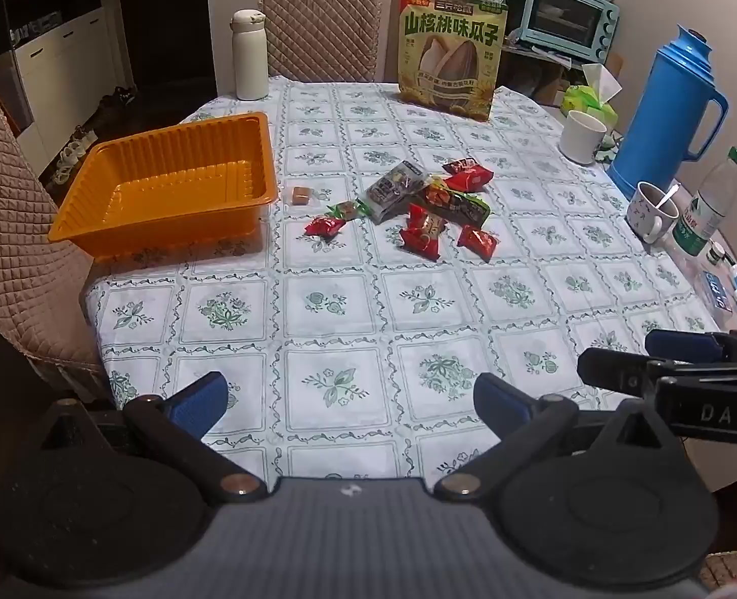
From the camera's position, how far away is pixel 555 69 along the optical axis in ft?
3.67

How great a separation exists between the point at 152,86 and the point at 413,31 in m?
3.02

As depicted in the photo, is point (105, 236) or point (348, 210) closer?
point (105, 236)

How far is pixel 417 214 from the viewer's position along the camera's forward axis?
0.43m

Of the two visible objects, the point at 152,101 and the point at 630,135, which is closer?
the point at 630,135

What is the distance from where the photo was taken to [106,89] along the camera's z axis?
2085 mm

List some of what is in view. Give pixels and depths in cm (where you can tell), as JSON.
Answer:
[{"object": "empty orange plastic tray", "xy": [169, 202], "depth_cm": 43.9}, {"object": "large green sunflower-seed bag", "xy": [449, 50], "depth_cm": 56.3}, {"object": "blue thermos", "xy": [669, 111]}, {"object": "white bottle", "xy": [250, 55], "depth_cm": 57.8}, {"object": "spoon", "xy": [669, 193]}, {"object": "loose brown candy", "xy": [300, 195], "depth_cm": 44.7}]

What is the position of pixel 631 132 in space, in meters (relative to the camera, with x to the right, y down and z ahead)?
(0.491, -0.300, 0.521)

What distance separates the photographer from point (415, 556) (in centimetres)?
4.5

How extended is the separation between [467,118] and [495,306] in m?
0.47

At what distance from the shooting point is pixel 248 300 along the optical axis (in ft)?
1.17

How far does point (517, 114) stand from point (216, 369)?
30.77 inches

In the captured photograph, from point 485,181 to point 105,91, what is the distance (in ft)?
10.10

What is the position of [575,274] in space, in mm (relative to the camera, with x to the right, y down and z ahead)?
(260, -29, 422)

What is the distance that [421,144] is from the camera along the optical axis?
1.893ft

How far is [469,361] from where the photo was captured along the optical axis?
33.8cm

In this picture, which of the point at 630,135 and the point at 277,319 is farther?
the point at 630,135

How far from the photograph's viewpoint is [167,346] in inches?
12.41
